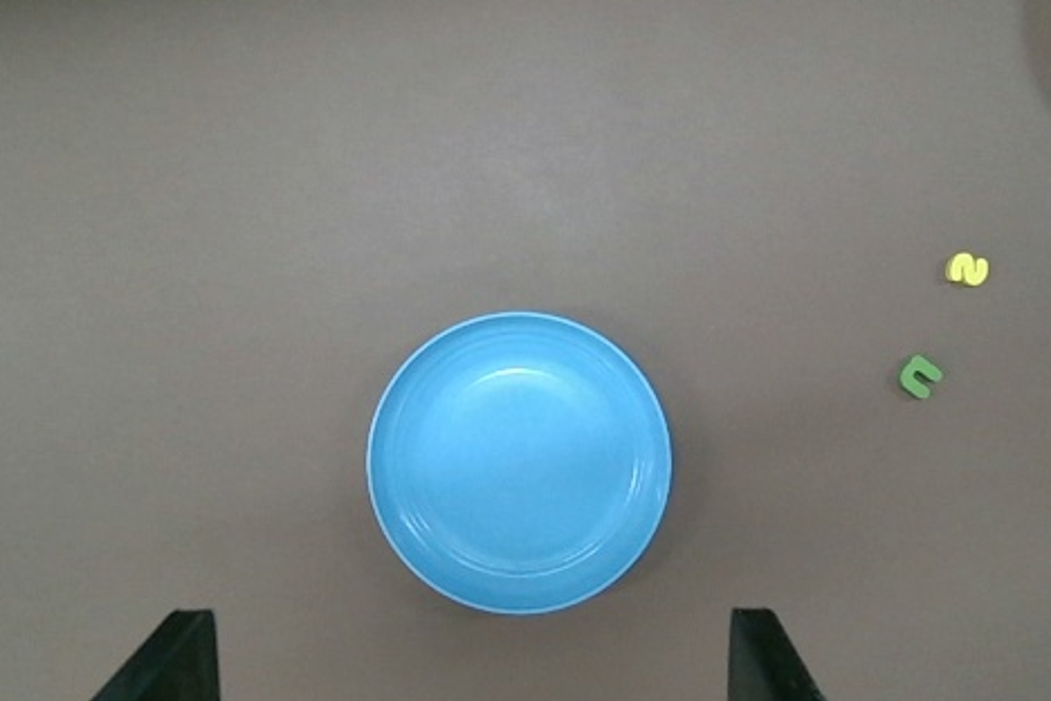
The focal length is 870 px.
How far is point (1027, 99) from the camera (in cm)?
58.2
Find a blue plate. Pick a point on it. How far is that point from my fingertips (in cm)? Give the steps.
Where the fingertips would meet: pixel (475, 629), depth ≈ 16.4 cm
Blue plate: pixel (519, 459), depth ≈ 58.2 cm
Ahead = object depth − fingertip depth = 58.2 − 16.4 = 41.8 cm
Right of the fingertips ≈ 0.3 cm
Down from the fingertips ≈ 4.4 cm
Total distance = √(ahead² + right² + down²) = √(41.8² + 0.3² + 4.4²) = 42.0 cm
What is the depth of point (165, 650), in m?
0.132
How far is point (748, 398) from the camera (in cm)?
58.5
